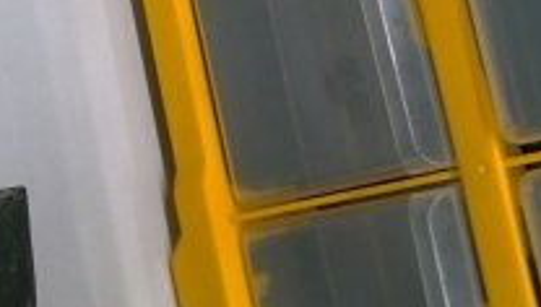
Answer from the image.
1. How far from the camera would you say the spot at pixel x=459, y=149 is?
About 16.5 centimetres
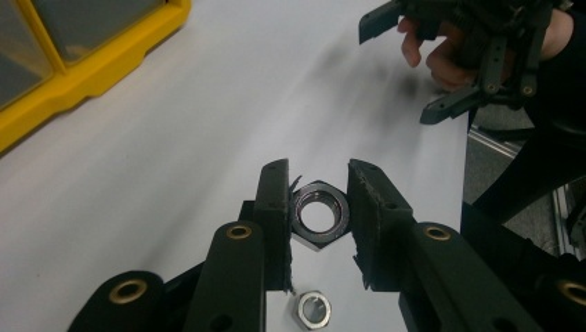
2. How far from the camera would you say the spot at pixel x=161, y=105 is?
About 24.6 centimetres
